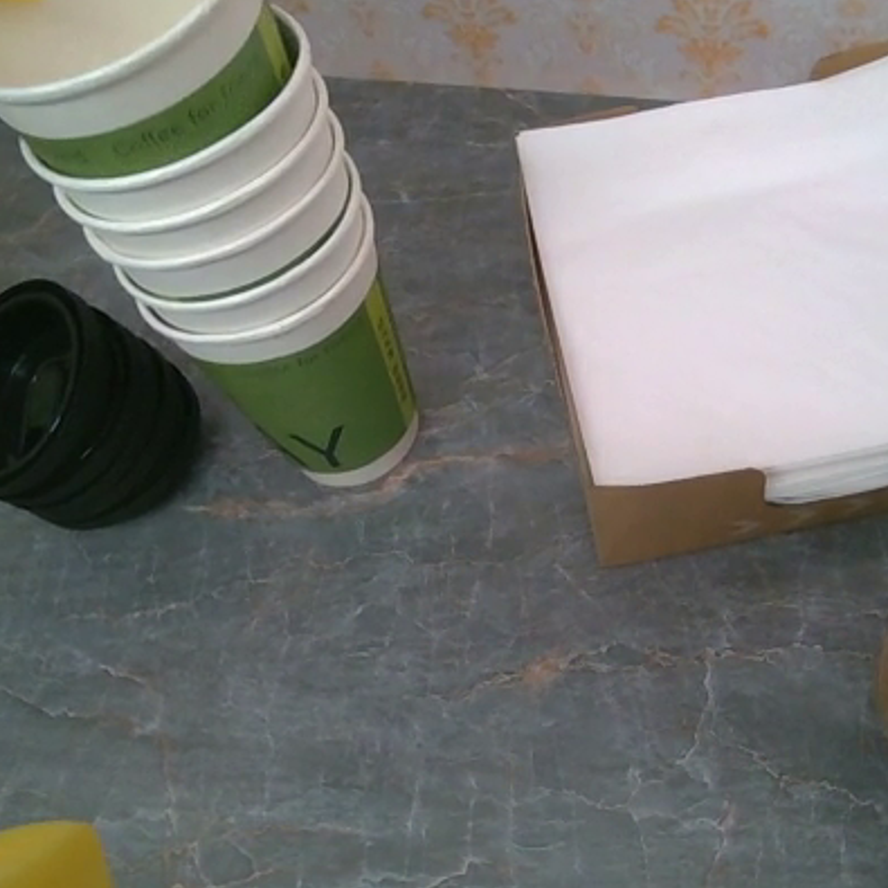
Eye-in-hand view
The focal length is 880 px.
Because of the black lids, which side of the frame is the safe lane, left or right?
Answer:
right
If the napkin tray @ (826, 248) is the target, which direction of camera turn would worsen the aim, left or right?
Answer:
left
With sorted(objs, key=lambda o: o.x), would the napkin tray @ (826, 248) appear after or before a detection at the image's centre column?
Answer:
after
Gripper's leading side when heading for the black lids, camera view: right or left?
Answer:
left
